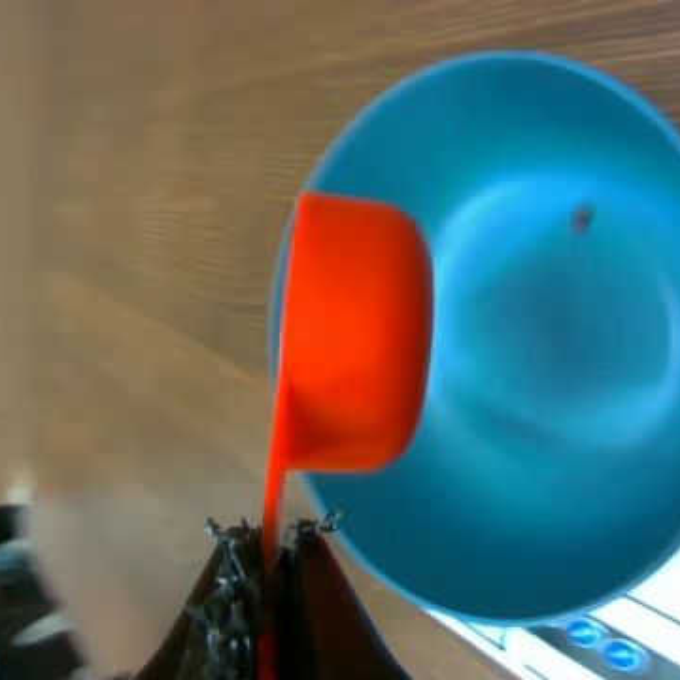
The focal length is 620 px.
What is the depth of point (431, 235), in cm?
25.5
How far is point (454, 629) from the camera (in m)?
0.30
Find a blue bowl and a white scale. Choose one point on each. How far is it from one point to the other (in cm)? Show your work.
Blue bowl: pixel (544, 493), depth ≈ 22.0 cm
White scale: pixel (679, 631), depth ≈ 20.5 cm
Difference across the image ≈ 5.9 cm
Depth difference = 22.0 - 20.5 = 1.5 cm
Straight-line distance = sqrt(difference across the image^2 + depth difference^2) = sqrt(5.9^2 + 1.5^2) = 6.1 cm
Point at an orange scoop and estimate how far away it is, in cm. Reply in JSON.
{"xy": [359, 274], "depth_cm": 10.0}
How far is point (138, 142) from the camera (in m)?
0.61
